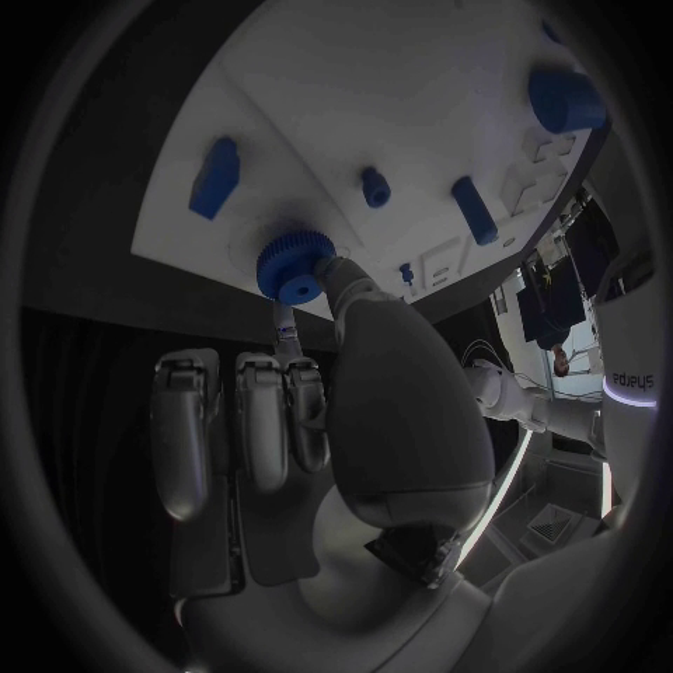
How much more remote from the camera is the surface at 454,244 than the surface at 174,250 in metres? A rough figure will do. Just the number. 0.09
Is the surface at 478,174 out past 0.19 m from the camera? No.
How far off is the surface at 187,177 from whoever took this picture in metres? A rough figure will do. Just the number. 0.06
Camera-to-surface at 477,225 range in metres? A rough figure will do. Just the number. 0.09
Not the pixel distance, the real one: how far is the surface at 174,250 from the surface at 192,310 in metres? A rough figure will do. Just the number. 0.09
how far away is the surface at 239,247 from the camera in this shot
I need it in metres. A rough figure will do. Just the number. 0.12
